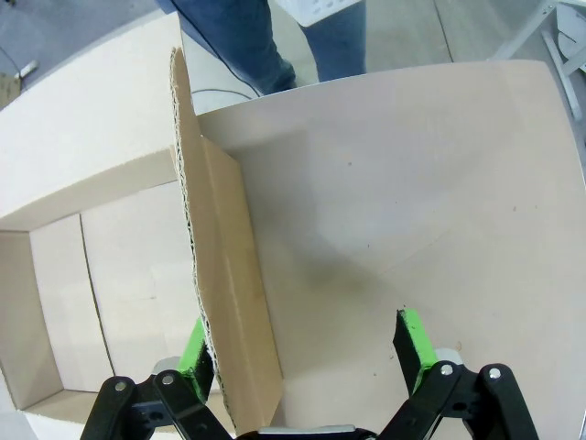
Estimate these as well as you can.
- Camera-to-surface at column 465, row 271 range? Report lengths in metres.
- 0.313 m
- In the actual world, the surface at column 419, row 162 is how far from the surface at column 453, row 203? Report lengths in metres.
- 0.056 m
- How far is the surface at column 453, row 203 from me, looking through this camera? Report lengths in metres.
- 0.317 m
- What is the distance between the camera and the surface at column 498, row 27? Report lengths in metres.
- 1.068 m
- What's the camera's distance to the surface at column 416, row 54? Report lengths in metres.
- 1.116 m
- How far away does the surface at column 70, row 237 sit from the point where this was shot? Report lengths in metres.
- 0.371 m
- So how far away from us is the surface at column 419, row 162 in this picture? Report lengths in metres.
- 0.323 m
